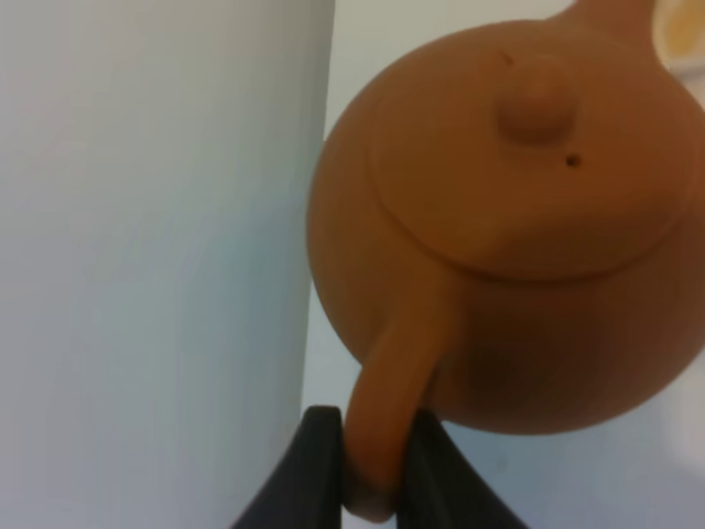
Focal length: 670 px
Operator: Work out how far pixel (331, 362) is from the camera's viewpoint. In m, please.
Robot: 0.302
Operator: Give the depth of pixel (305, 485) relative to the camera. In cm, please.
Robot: 9.1
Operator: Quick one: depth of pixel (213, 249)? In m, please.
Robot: 0.338
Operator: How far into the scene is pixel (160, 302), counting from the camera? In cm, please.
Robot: 32.8
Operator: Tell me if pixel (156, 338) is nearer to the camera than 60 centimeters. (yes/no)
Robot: yes
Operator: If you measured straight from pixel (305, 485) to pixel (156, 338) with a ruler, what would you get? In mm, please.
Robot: 251
